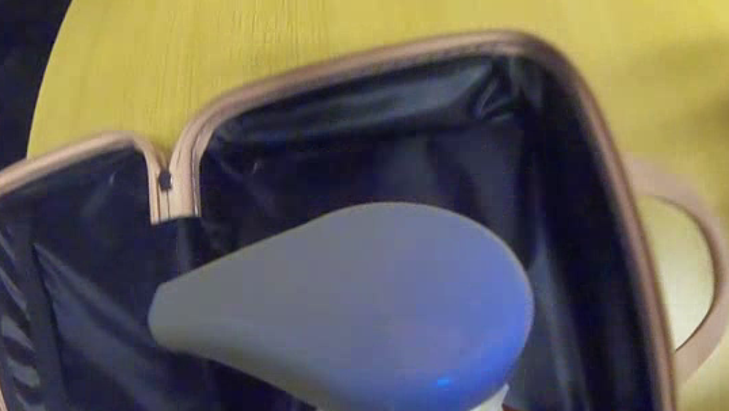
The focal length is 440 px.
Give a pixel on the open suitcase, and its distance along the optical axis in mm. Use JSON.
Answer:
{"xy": [592, 125], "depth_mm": 186}

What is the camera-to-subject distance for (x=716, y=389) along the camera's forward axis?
199 mm

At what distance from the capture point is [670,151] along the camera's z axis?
0.820 feet

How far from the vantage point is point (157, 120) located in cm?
32.1

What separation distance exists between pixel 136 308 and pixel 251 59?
0.220 meters

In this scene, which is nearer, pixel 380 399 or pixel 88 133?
pixel 380 399

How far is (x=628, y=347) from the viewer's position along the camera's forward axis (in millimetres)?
170

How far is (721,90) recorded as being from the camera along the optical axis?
250 millimetres

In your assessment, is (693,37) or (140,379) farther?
(693,37)

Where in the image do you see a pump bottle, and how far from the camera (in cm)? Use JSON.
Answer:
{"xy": [376, 328], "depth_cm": 6.1}

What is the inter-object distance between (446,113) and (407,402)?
0.702 ft

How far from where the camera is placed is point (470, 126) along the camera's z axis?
25.4cm

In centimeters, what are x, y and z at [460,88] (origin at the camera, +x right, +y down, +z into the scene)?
(5.2, -7.5, 23.6)

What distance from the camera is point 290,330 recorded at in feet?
0.210

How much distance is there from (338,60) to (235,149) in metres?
0.087

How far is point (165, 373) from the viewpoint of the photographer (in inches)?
8.34

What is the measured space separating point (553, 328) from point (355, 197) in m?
0.144

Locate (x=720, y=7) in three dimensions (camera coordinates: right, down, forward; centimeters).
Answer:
(31.8, -21.6, 26.3)

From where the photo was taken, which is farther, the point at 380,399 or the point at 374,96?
the point at 374,96
